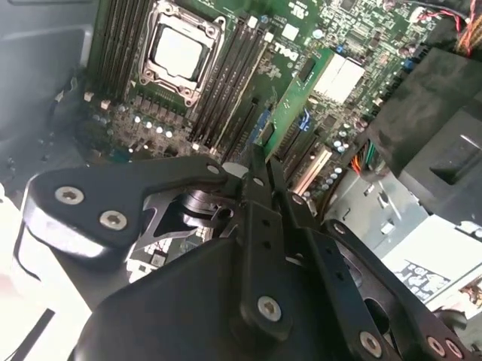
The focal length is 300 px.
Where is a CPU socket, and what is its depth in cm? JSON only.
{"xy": [183, 44], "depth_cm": 30.8}
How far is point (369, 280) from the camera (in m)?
0.104
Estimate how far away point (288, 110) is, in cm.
16.2
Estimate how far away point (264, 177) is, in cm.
13.3
